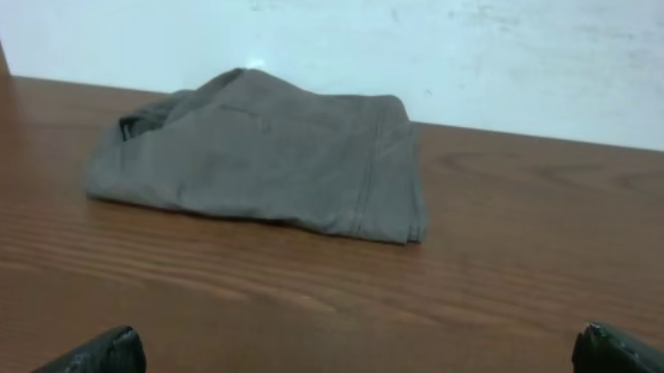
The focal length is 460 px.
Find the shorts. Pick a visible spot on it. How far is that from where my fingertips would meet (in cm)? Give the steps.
Where the fingertips would meet: at (356, 350), depth: about 9.5 cm
Shorts: at (264, 156), depth: about 44.5 cm
Forward = object depth - fingertip depth = 44.5 - 9.5 = 35.0 cm
Right of the fingertips: about -9.2 cm
Down from the fingertips: about -6.5 cm
Total distance = sqrt(forward^2 + right^2 + down^2) = sqrt(35.0^2 + (-9.2)^2 + (-6.5)^2) = 36.8 cm
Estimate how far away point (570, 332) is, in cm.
31.9
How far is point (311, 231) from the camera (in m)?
0.392
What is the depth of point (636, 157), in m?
0.572
